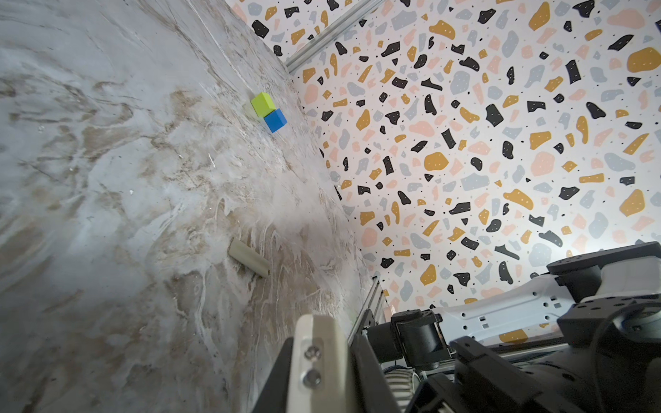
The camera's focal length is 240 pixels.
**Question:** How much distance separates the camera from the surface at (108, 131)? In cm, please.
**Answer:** That's 19.2 cm.

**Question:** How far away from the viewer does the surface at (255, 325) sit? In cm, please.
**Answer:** Close to 25.0 cm.

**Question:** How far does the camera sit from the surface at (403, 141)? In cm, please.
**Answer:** 76.1 cm or so.

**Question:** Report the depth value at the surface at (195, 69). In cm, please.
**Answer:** The surface at (195, 69) sits about 33.5 cm away.

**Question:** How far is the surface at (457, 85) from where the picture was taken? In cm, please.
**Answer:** Somewhere near 71.6 cm.

